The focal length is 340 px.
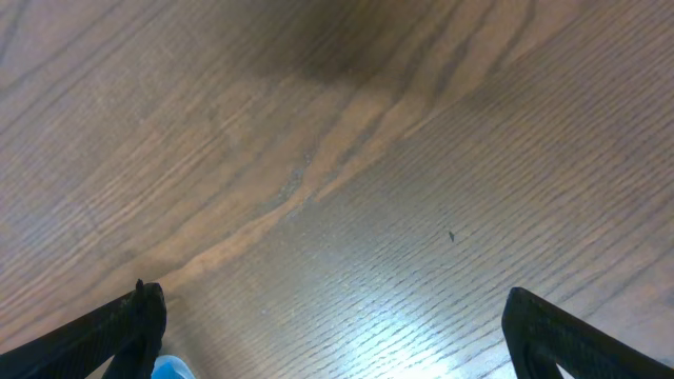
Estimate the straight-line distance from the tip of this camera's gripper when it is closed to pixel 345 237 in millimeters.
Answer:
150

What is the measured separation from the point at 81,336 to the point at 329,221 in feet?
0.611

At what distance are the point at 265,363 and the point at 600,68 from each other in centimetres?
30.5

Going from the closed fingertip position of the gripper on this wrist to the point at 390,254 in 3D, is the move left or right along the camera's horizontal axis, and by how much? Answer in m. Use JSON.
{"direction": "right", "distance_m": 0.039}

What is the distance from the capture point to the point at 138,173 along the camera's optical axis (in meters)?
0.274

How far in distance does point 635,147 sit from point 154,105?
334 mm

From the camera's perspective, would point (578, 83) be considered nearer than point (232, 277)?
Yes

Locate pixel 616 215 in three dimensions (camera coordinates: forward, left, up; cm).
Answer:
(21.1, -17.6, -1.7)

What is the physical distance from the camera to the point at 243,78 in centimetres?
25.2

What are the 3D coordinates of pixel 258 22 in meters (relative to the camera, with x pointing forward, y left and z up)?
(0.248, 0.055, 0.121)

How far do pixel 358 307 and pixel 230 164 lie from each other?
0.466ft

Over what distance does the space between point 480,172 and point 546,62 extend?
3.10 inches

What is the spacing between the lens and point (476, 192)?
0.226m

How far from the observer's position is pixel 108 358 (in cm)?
7.4

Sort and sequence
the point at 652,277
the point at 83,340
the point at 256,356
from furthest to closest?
the point at 256,356 → the point at 652,277 → the point at 83,340

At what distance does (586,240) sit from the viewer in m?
0.215

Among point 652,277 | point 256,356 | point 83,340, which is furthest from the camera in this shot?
point 256,356

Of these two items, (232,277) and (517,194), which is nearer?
(517,194)

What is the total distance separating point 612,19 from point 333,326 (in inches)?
10.58

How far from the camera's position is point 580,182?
21.3 centimetres

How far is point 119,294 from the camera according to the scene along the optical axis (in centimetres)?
28.4

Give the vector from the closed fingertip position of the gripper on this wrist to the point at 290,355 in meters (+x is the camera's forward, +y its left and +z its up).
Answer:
(0.163, 0.033, -0.092)

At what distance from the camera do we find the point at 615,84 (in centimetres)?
20.7

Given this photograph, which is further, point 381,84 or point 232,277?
point 232,277

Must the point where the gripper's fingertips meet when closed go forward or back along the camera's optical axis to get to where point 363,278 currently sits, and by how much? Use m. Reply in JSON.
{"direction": "forward", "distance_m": 0.148}

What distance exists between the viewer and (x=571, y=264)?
0.217 m

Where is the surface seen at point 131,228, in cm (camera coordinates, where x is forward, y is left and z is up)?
(27.8, 16.6, -3.4)
